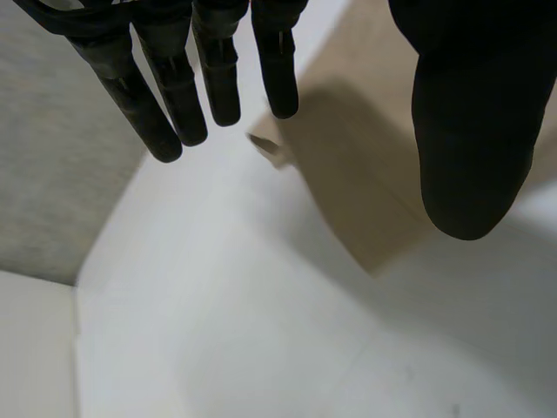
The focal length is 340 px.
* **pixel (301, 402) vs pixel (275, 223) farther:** pixel (275, 223)
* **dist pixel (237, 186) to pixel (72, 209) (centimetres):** 40.6
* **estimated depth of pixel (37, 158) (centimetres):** 53.7
